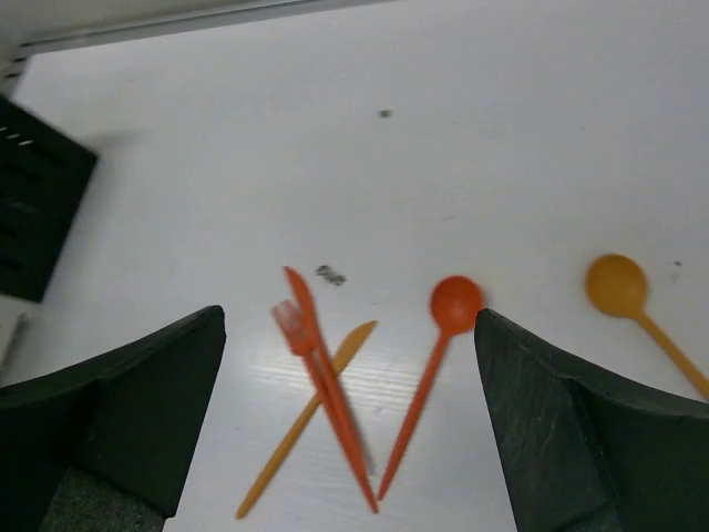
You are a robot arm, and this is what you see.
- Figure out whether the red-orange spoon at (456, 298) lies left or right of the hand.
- right
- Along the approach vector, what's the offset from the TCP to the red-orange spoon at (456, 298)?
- roughly 0.112 meters
